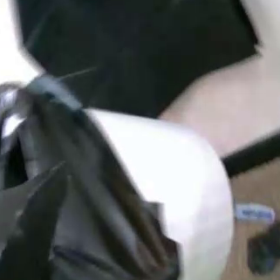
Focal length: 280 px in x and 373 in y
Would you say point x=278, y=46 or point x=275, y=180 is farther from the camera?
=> point x=275, y=180
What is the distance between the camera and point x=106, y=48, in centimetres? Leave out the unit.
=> 47.2
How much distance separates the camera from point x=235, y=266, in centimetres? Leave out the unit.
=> 53.1
